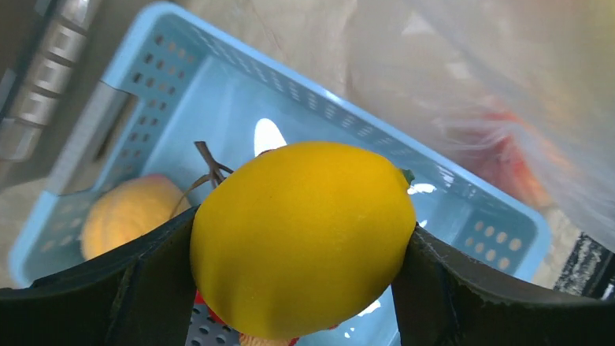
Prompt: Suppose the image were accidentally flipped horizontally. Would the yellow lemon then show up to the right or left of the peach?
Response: left

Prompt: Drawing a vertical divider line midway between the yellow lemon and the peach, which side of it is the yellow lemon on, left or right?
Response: right

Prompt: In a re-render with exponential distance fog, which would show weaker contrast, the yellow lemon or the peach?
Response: the peach

